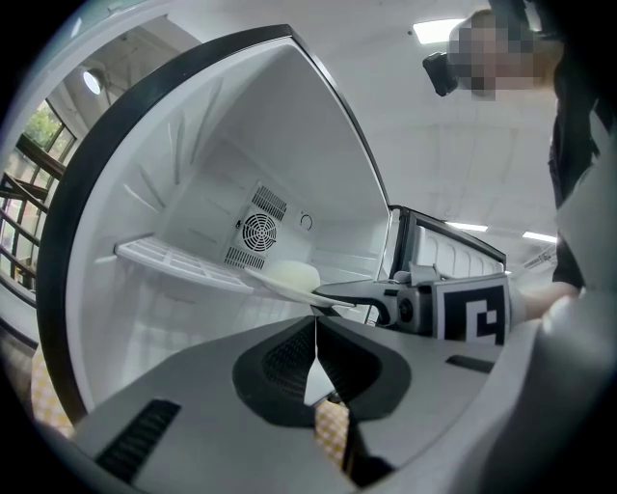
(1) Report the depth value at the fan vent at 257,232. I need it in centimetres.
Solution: Seen from the camera, the fan vent at 257,232 lies at a depth of 29.6 cm.
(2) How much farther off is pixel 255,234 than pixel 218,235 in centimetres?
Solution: The additional distance from the camera to pixel 255,234, beyond pixel 218,235, is 5.4 cm.
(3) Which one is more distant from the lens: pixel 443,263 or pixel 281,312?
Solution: From the camera's viewpoint, the farther of pixel 443,263 and pixel 281,312 is pixel 281,312.
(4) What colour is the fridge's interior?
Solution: White
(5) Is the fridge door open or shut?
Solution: Open
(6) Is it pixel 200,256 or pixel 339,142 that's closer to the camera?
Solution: Of pixel 200,256 and pixel 339,142, the one in front from the camera's view is pixel 339,142.
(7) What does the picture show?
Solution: A fisheye view from a gripper shows an open mini fridge with a shelf and a fan vent inside, another gripper holding a pale plate-like object, and a person standing at the right.
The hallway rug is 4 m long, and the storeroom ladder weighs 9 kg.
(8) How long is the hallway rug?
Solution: The hallway rug is 4 m long.
